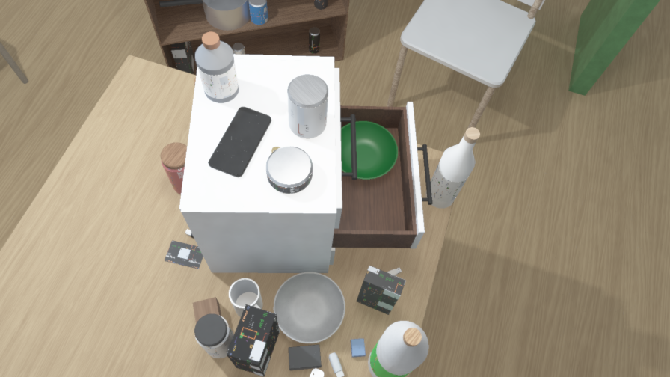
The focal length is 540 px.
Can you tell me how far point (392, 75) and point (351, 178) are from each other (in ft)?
4.789

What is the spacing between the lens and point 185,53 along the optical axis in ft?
7.719

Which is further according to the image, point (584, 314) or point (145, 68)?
point (584, 314)

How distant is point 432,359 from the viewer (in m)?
2.019

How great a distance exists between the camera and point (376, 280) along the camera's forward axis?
1112 millimetres

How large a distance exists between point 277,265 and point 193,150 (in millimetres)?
356

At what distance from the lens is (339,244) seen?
1170 mm

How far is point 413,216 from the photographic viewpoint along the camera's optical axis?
1.137m

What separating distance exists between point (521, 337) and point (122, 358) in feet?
4.917

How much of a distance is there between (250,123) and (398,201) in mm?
403

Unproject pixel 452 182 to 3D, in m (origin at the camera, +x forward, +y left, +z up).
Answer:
(1.250, -0.274, 0.015)

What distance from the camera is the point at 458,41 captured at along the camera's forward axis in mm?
2115

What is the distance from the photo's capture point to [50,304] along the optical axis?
4.009 feet

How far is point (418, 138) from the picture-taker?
2.449m

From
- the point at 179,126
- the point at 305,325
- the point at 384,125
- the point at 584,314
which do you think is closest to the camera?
the point at 305,325

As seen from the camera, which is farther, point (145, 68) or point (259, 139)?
point (145, 68)

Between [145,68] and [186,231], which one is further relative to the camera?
[145,68]

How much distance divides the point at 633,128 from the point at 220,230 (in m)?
2.246

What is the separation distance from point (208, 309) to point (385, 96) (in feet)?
5.301

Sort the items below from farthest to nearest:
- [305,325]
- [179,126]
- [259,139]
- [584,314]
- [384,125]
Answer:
[584,314]
[179,126]
[384,125]
[305,325]
[259,139]

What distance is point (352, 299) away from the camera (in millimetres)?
1265

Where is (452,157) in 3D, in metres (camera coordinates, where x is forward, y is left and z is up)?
(1.201, -0.262, 0.069)

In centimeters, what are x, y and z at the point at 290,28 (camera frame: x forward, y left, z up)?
(265.7, 22.0, 78.9)
